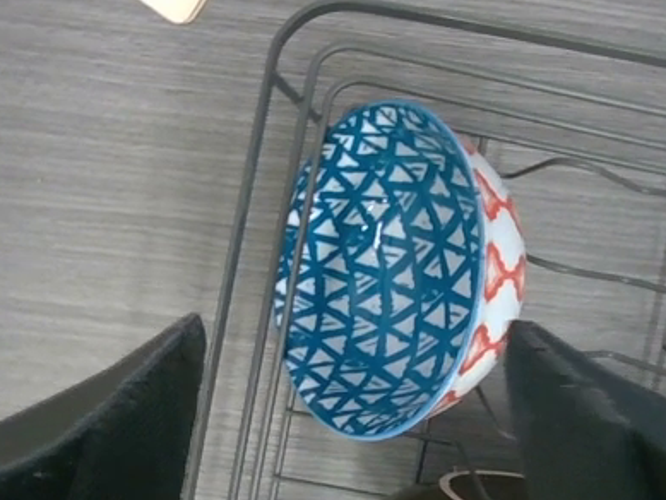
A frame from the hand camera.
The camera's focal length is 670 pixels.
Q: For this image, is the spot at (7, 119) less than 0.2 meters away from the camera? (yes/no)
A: No.
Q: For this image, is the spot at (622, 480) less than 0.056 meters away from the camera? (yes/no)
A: No.
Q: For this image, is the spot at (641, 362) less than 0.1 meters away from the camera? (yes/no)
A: No.
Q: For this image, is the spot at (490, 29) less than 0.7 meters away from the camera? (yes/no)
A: Yes.
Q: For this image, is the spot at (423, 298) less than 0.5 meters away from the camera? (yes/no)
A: Yes.
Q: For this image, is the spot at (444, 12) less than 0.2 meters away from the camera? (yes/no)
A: No.
